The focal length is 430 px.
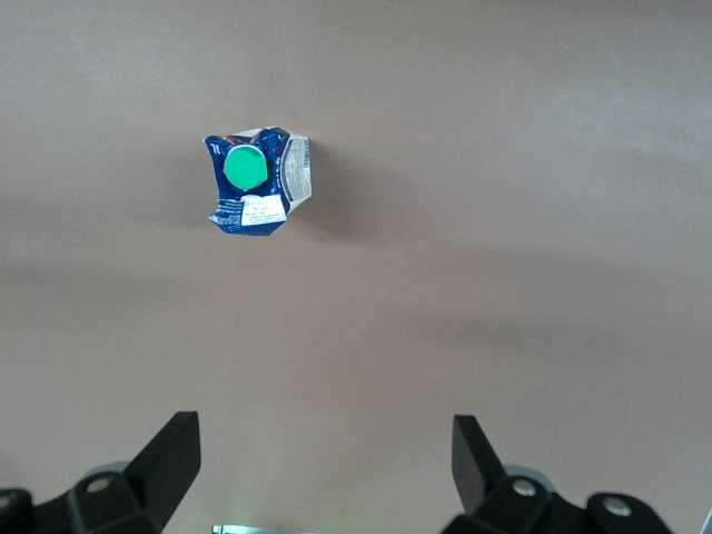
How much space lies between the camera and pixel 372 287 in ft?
1.83

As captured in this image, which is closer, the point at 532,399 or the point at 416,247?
the point at 416,247

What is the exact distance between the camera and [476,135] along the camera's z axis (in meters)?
0.51

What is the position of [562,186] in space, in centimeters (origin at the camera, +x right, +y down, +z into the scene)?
(24.9, -10.1, 52.4)

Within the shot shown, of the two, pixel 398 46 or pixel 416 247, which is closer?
pixel 398 46

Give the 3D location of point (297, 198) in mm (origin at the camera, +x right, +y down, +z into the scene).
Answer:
(-65, -74, 455)

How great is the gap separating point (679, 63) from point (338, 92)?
391 millimetres

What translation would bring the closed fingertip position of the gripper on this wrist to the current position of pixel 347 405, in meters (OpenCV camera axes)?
(-0.005, 0.132, 0.441)

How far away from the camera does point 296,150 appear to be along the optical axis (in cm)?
43.5

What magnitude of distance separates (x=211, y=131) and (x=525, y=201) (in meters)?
0.39

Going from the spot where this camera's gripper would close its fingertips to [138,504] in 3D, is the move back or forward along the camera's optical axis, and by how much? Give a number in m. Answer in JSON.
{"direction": "back", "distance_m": 0.053}

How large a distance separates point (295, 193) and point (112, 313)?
31.9 cm

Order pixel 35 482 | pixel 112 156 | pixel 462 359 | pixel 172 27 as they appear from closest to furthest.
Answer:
pixel 172 27 → pixel 112 156 → pixel 462 359 → pixel 35 482

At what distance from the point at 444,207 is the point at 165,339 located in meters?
0.41

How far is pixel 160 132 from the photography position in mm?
504

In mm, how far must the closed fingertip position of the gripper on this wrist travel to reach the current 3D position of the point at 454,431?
46

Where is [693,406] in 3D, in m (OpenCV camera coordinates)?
(0.479, 0.197, 0.610)

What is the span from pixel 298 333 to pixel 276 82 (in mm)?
310

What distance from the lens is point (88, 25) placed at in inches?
18.60

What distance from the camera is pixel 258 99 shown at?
495 mm

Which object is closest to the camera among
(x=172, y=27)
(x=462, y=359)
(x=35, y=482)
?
(x=172, y=27)

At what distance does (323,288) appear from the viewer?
0.56m

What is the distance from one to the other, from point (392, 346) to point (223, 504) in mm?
365

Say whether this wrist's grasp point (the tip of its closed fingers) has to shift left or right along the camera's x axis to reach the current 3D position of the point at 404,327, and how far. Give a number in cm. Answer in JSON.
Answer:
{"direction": "right", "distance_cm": 7.1}

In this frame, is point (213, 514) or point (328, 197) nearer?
point (328, 197)

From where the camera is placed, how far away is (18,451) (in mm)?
621

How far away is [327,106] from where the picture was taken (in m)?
0.50
